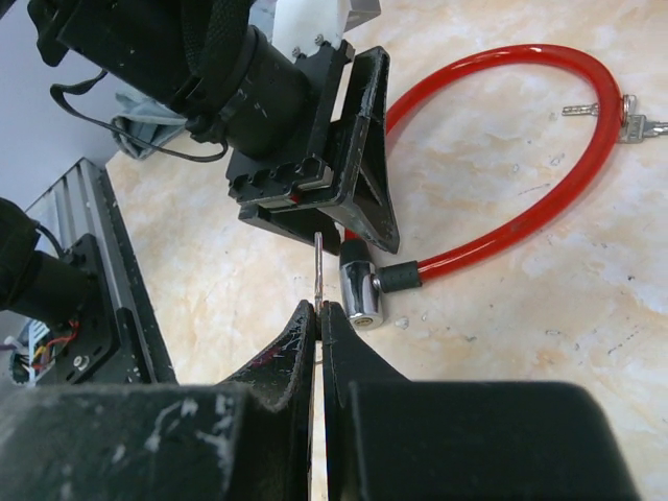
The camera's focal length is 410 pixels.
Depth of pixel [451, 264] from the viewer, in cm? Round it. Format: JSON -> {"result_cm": 25}
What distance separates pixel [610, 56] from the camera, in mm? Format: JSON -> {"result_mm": 282}
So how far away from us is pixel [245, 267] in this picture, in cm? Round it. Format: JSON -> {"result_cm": 35}
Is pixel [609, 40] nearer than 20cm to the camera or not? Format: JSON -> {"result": false}
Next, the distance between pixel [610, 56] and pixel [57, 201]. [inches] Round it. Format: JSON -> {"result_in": 27}
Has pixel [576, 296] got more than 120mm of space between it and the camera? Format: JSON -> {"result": true}
